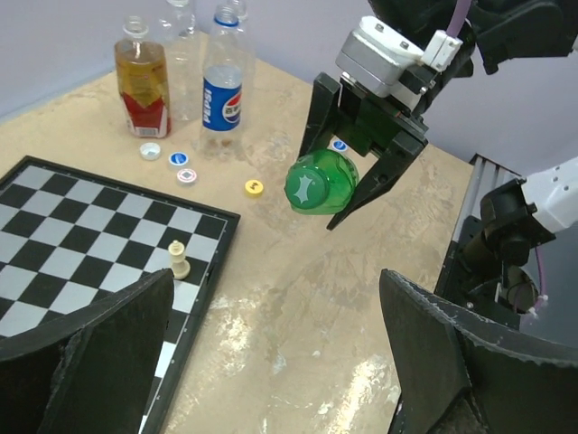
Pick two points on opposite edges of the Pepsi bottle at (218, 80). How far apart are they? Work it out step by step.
Physical size ≈ 5.2 cm
Edge pixels: (203, 80), (241, 82)
Apparent size = sqrt((241 - 203)^2 + (82 - 80)^2) = 38 px
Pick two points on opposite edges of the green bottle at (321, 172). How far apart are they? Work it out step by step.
Physical size ≈ 5.5 cm
Edge pixels: (321, 149), (321, 213)
Apparent size = 213 - 149 = 64 px
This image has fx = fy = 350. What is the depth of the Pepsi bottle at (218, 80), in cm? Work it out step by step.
Depth = focal length * physical size / apparent size = 350 * 5.2 / 38 = 47.9 cm
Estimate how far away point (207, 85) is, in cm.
48.4
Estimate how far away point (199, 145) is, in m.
0.600
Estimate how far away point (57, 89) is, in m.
0.624
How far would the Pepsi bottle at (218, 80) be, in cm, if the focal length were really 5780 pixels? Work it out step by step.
Depth = focal length * physical size / apparent size = 5780 * 5.2 / 38 = 790.9 cm
